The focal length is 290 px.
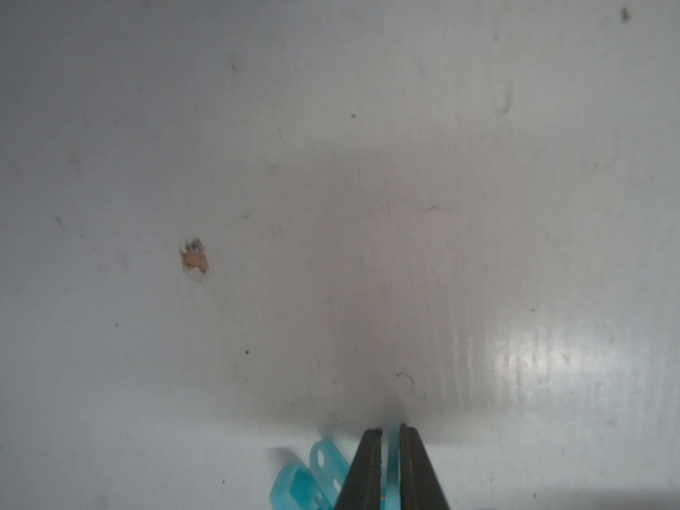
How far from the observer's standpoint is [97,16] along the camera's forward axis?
0.292 ft

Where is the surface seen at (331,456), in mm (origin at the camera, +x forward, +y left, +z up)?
(100, 3, -67)

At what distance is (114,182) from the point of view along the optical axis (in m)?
0.100

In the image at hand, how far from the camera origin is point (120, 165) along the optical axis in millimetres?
98

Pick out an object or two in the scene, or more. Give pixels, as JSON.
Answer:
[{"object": "light blue clothespin", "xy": [392, 468]}]

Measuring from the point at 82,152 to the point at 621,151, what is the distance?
0.153 m

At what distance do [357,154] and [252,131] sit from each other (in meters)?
0.031

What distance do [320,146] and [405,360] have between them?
0.216 ft

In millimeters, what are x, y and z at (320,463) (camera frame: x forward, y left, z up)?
(102, 7, -71)

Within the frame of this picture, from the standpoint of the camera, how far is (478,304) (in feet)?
0.264

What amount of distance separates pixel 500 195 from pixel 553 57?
0.031 m

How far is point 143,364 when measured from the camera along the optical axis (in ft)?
0.372

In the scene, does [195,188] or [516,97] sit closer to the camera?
[516,97]

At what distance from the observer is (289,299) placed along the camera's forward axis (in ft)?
0.308

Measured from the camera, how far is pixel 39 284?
115 millimetres

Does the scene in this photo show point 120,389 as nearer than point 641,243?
No

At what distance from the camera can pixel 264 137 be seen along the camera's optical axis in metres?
0.086

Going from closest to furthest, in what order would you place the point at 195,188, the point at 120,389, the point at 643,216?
the point at 643,216, the point at 195,188, the point at 120,389
